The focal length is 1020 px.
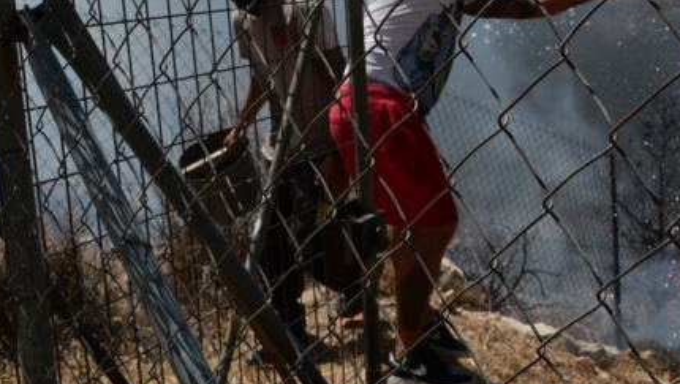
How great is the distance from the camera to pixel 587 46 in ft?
75.1

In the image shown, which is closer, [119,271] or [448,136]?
[119,271]

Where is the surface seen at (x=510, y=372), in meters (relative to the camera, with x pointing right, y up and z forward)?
(0.77, -0.82, 4.62)

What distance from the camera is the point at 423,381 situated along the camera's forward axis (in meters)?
3.79

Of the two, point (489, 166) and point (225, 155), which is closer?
point (225, 155)

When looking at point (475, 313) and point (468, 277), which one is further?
point (468, 277)

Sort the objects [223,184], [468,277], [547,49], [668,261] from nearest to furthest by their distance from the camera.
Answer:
[223,184] < [468,277] < [668,261] < [547,49]

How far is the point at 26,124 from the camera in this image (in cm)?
223

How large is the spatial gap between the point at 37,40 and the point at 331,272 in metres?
1.20

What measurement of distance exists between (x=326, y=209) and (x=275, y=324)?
1.34 metres

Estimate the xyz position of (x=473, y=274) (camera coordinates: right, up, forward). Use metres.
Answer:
(1.04, -0.64, 7.91)

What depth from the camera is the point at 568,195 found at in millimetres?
13751

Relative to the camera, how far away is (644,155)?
19409 millimetres

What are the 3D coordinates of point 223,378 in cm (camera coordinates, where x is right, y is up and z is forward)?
(-27, -44, 244)

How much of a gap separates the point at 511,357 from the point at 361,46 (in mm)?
2538

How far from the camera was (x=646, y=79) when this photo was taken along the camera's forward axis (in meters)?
21.1

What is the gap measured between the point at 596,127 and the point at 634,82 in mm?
1248

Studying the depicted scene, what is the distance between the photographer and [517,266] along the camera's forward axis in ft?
33.2

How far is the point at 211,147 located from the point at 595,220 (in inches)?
368

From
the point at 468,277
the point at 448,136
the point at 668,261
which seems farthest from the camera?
the point at 668,261

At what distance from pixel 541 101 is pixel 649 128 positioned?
8372mm

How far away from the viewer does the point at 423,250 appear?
3485mm

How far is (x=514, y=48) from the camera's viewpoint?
22601 mm
